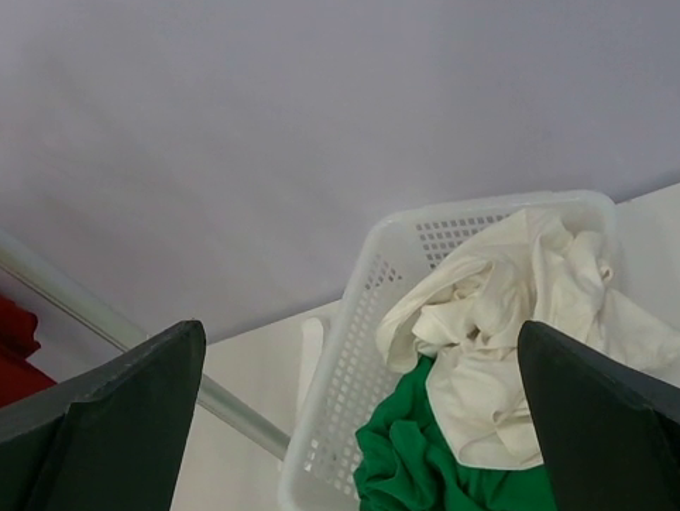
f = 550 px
Q: Considering only straight-line distance, is the green garment at 412,484 more than 6.1 inches from the gripper's fingertips?
A: yes
Q: Would the white basket at 319,499 remain out of reach after the fingertips travel 40 inches straight toward it?
A: no
